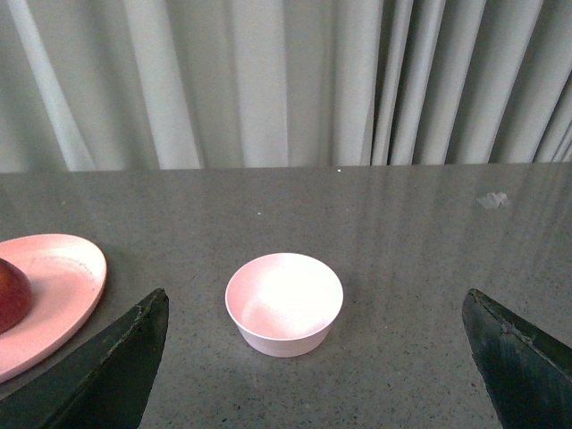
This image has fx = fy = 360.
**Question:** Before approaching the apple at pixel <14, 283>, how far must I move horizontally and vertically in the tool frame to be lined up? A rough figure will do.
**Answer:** 30 centimetres to the left and 18 centimetres down

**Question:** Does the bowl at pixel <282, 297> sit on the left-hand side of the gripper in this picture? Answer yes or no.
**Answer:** Yes

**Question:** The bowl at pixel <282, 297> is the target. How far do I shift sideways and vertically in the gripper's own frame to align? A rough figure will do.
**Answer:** 1 centimetre to the left and 22 centimetres down

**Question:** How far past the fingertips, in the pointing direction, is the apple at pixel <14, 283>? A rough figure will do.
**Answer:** Approximately 21 centimetres

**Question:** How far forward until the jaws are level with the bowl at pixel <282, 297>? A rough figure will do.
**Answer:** Approximately 24 centimetres

